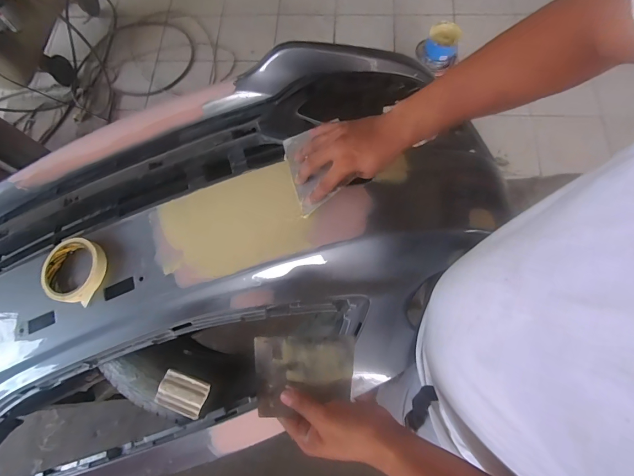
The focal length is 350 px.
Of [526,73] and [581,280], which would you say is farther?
[526,73]

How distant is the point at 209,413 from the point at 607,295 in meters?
0.49

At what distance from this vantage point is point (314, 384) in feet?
1.33

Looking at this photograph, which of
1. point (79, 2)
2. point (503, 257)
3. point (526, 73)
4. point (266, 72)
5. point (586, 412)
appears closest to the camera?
point (586, 412)

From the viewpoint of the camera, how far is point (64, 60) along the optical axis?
1.88 m

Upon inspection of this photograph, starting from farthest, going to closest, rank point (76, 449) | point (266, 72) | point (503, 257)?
point (76, 449) → point (266, 72) → point (503, 257)

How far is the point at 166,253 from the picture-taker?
52.5 centimetres

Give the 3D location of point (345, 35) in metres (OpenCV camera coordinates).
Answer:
(0.164, -1.169, 2.018)

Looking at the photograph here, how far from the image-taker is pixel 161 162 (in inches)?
23.80

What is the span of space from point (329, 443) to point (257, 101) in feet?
1.83

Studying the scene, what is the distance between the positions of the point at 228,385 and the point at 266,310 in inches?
5.10

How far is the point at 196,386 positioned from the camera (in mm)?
515

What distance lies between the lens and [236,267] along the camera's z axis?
1.674 feet

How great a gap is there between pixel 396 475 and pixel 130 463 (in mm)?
409

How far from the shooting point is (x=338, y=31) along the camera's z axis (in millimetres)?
2021

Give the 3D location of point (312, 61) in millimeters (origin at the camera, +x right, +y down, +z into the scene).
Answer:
(-9, -321, 638)

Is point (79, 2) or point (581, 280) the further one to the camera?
point (79, 2)

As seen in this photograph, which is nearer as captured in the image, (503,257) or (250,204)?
(503,257)

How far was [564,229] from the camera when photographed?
24.9 cm

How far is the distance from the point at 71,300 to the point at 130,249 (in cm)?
10.8

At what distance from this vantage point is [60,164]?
0.66 metres

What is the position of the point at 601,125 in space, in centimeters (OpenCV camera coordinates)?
(122.0, -48.4, 150.2)

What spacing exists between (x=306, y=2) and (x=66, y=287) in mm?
2067
